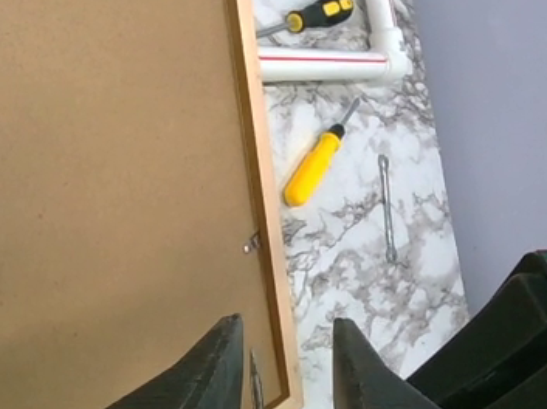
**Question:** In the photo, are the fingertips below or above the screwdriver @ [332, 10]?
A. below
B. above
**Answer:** A.

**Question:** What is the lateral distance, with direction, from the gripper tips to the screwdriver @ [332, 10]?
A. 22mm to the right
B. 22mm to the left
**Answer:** A.

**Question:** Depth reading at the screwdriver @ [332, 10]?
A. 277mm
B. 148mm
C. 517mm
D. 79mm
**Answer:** C.

